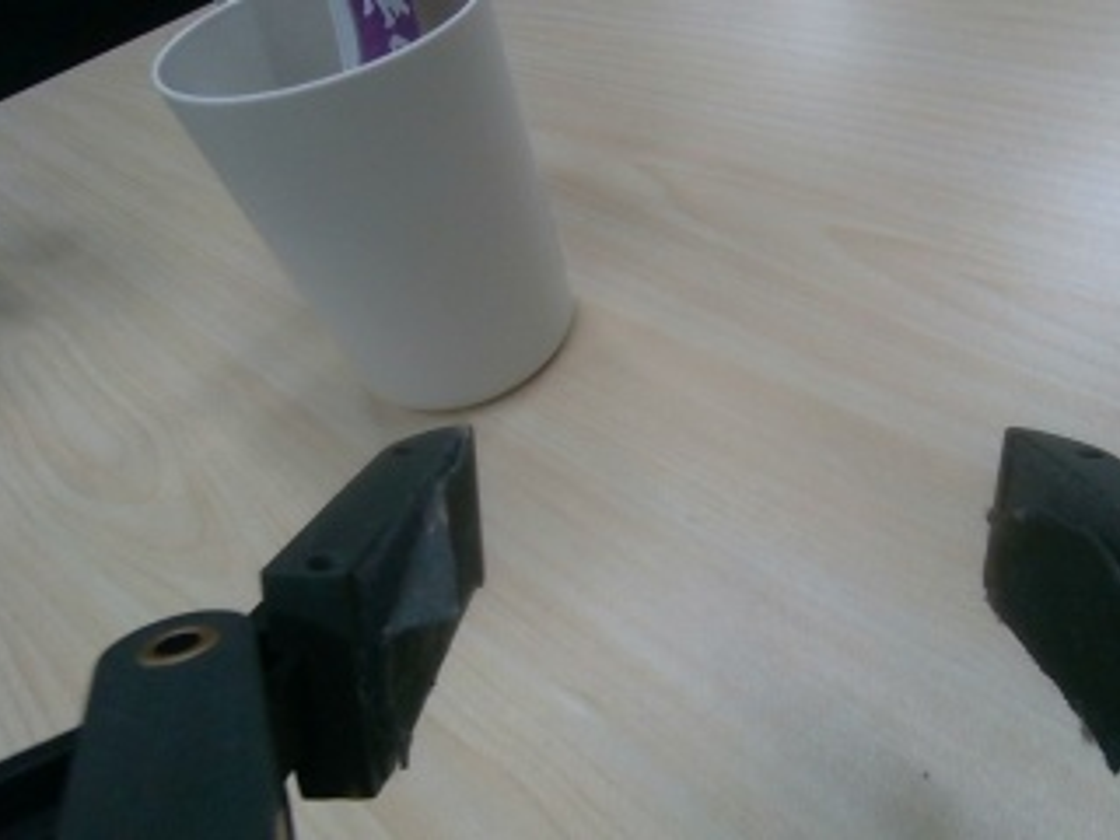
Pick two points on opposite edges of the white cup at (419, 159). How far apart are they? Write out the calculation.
Physical size ≈ 6.7 cm
Opposite edges: (279, 257), (512, 95)
Size in the image = √((512 - 279)² + (257 - 95)²) = 284 px
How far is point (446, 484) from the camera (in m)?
0.09
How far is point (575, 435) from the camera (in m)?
0.21
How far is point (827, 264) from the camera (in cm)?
23.5
